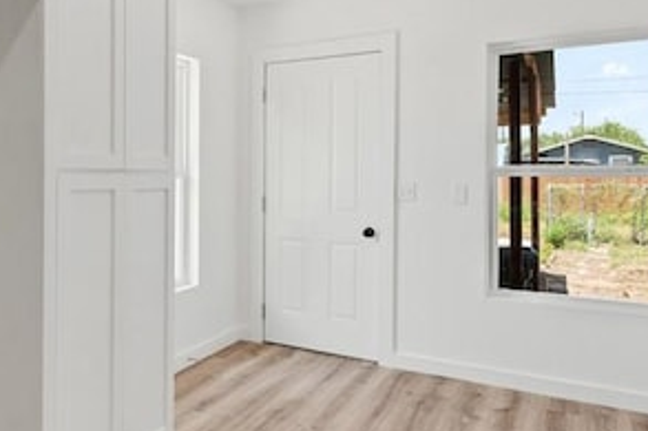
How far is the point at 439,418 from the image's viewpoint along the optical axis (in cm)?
329

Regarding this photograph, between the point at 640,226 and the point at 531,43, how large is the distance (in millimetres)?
1164

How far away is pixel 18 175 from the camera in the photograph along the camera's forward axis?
1.73m

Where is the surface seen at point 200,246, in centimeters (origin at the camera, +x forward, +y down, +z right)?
(385, 21, -85)

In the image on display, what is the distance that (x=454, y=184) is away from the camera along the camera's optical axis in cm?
386

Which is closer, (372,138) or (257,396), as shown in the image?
(257,396)

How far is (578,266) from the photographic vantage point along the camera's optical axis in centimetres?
384

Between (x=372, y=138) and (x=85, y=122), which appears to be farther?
(x=372, y=138)

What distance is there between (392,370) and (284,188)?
1.38 metres

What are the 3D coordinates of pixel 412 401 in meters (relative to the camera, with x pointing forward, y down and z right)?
(3.50, 1.00, 0.43)

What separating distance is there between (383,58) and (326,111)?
51 centimetres

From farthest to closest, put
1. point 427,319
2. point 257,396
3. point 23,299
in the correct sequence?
point 427,319
point 257,396
point 23,299

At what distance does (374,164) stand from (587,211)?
1184mm

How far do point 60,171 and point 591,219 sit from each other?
3.07 metres

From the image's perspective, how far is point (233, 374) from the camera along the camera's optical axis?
366 centimetres

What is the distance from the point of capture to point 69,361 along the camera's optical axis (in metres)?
1.91

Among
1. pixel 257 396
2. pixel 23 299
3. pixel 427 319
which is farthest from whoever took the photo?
pixel 427 319

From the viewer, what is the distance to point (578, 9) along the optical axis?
362 centimetres

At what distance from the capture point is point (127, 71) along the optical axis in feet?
6.94

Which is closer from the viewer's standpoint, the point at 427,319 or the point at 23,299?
the point at 23,299

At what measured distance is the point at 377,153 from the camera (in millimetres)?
4006

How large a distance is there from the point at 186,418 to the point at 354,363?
4.58 feet

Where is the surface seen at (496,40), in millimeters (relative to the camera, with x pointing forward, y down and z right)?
(3739, -1044, 956)
